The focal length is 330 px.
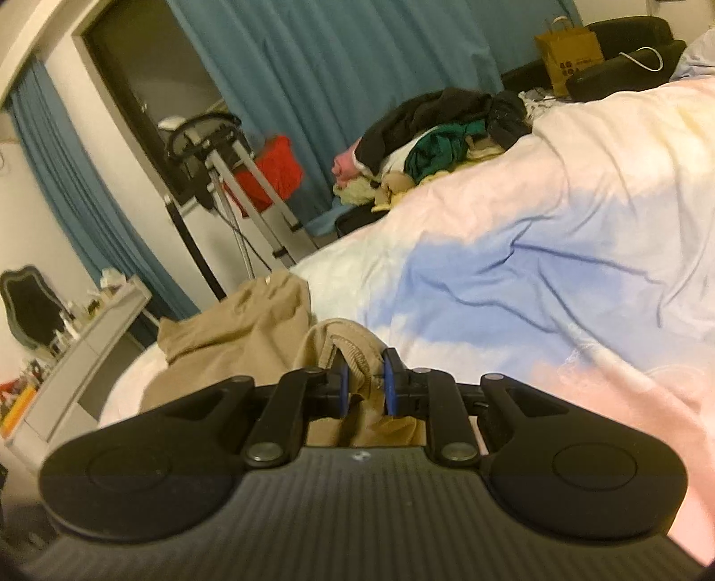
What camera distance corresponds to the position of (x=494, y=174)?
0.40 metres

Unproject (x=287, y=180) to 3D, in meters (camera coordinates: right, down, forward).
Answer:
(-0.272, -0.352, 1.132)

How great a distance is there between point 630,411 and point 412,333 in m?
0.19

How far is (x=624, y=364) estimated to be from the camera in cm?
15.1

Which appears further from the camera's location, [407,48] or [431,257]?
[407,48]

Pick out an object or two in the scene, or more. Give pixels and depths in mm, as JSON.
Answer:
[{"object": "duvet", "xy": [559, 250], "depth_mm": 257}, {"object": "metal stand", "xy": [239, 189], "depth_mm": 965}, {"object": "red basket", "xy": [273, 170], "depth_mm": 1110}, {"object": "white dresser", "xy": [90, 340], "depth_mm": 1121}, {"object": "paper bag", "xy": [568, 54], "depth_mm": 938}]

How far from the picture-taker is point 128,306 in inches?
56.93

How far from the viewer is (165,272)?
176.9cm

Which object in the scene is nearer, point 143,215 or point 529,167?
point 529,167

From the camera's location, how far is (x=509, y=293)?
0.26 m

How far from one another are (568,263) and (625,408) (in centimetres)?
14.1

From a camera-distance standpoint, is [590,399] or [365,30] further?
[365,30]

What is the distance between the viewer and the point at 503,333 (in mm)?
232

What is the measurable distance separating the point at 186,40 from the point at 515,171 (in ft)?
6.16

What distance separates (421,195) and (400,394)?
42.9 centimetres

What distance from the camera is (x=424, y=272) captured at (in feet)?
1.12

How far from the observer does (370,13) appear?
110.5 centimetres

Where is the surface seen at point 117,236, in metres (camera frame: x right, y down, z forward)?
(-1.468, -0.250, 1.571)
